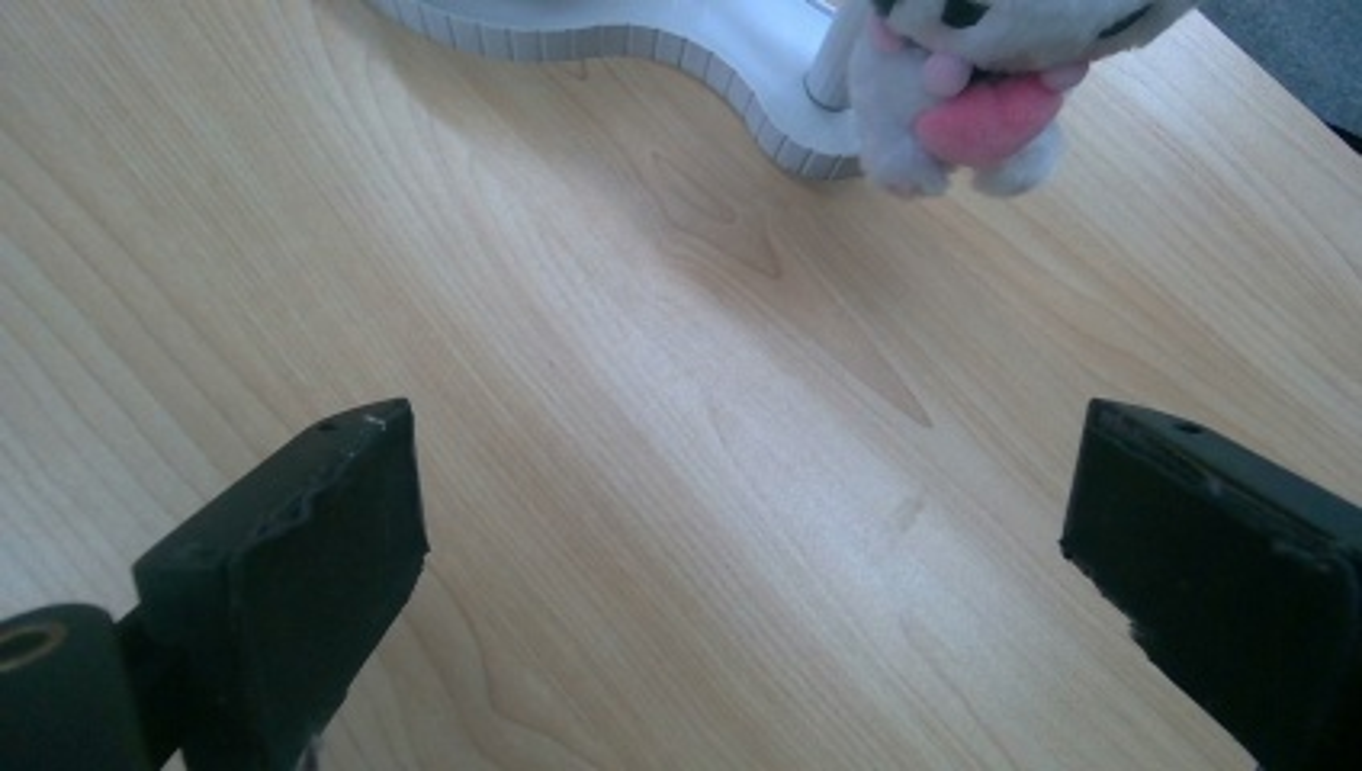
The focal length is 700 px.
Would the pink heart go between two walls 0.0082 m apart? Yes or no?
no
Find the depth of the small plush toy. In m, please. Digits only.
0.160
